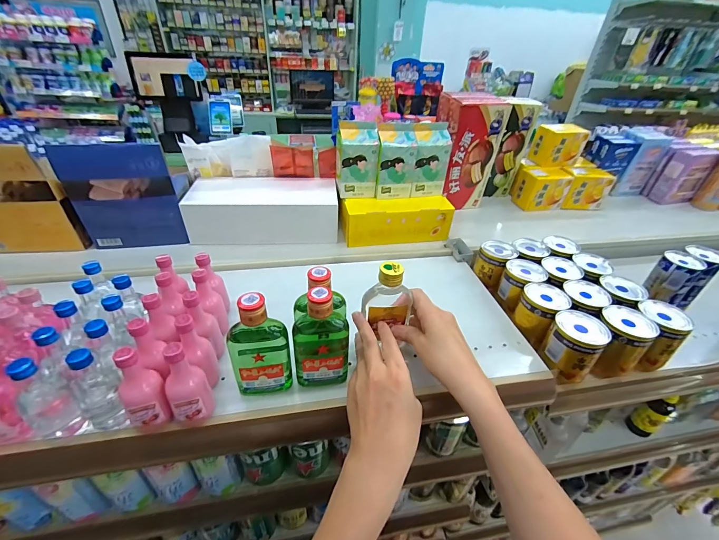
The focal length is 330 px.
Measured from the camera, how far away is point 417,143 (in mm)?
617

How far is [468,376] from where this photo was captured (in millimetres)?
342

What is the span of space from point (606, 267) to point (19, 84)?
2.775 meters

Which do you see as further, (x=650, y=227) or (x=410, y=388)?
(x=650, y=227)

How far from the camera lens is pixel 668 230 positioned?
90.3 cm

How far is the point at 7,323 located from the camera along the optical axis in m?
0.340

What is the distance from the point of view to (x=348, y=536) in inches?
10.54

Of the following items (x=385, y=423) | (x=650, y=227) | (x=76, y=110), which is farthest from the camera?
(x=76, y=110)

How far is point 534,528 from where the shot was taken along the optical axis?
0.291 meters

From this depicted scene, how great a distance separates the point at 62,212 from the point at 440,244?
0.693m

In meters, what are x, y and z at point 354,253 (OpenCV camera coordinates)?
(-0.010, -0.032, 0.633)

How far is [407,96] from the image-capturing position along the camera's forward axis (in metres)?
2.321

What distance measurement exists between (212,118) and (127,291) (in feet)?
6.491

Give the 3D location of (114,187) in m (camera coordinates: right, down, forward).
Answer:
(-0.413, -0.138, 0.551)

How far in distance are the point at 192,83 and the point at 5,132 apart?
0.942 meters

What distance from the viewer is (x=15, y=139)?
64.42 inches

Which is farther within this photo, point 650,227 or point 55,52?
point 55,52

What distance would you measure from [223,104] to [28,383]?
84.50 inches

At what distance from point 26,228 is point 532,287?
2.772 feet

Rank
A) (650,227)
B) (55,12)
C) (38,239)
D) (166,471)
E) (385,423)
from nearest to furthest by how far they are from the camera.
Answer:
1. (385,423)
2. (166,471)
3. (38,239)
4. (650,227)
5. (55,12)

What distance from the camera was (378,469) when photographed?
29.1 cm

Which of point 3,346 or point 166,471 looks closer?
point 3,346

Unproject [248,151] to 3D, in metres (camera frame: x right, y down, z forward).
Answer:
(-0.223, -0.237, 0.654)
